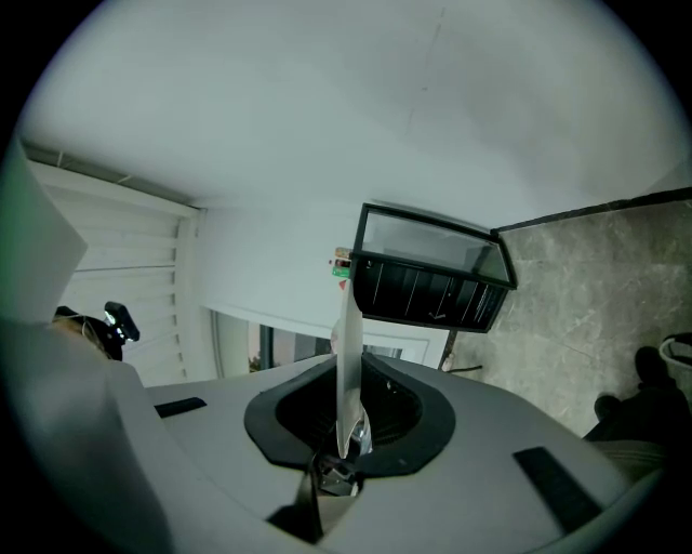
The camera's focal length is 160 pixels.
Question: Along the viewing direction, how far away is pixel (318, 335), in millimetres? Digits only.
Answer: 1307

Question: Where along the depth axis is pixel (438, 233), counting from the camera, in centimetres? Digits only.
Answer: 94.6

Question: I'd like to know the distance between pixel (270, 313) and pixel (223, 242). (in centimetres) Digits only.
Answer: 81.3

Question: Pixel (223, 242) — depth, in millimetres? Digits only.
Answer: 1290

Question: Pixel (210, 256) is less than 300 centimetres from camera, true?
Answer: Yep

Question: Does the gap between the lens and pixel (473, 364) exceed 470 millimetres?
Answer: Yep

